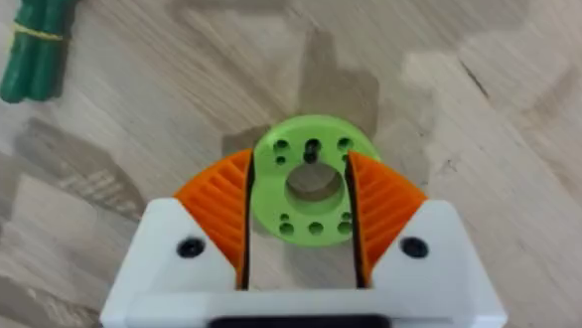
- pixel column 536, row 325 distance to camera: 0.286 m
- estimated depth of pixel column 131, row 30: 0.217 m
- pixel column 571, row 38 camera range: 0.210 m
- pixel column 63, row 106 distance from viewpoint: 0.236 m
